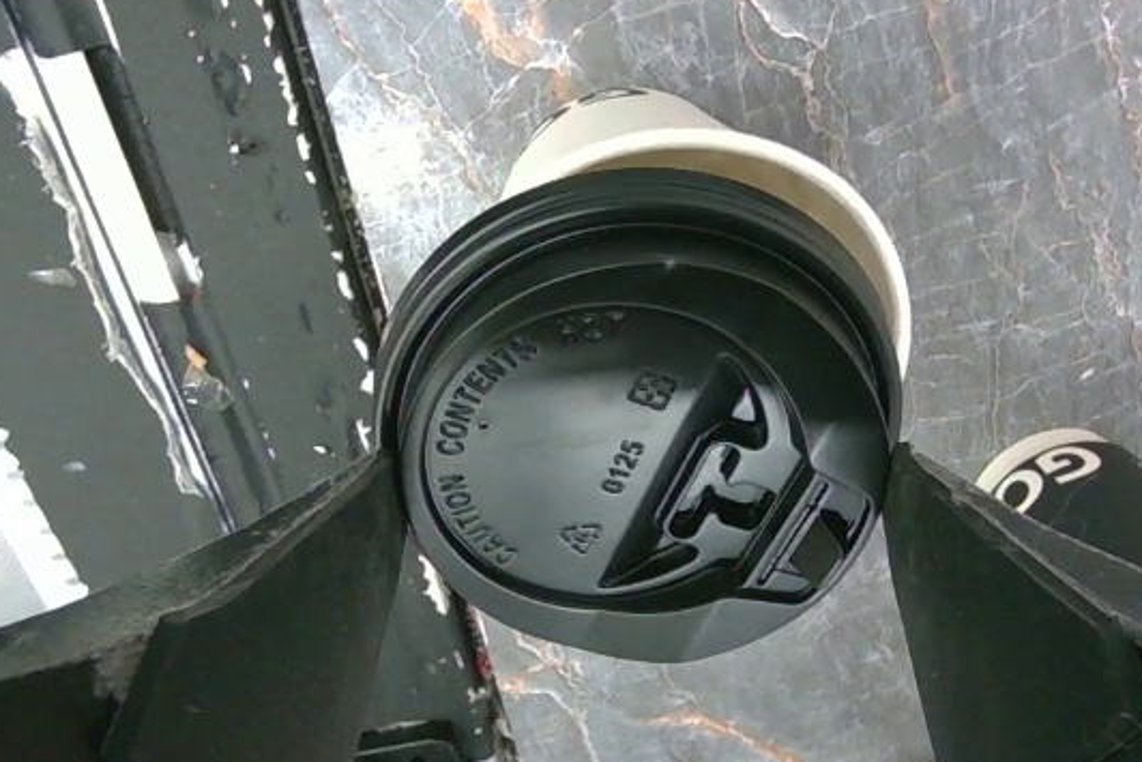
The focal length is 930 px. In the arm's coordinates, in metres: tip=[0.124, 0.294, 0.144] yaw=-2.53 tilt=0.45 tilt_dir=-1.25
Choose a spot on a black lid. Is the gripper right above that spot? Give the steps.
Black lid: pixel (640, 363)
Going straight down, the gripper lands at: (642, 472)
Offset right in the image ≈ 0.000 m
Offset up in the image ≈ 0.021 m
Image right, in the arm's axes = (cos(yaw), sin(yaw)) = (cos(-2.53), sin(-2.53)) = (-0.819, -0.574)
Image up, in the arm's axes = (-sin(yaw), cos(yaw)) = (0.574, -0.819)
Move = offset right × image right + offset up × image up = 0.000 × (-0.819, -0.574) + 0.021 × (0.574, -0.819) = (0.012, -0.017) m
Goal = tip + move = (0.124, 0.294) + (0.012, -0.017) = (0.136, 0.277) m
Length of the move = √(0.012² + (-0.017)²) = 0.021 m
Lined up (within 0.02 m)? 0.021 ≥ 0.02, so no
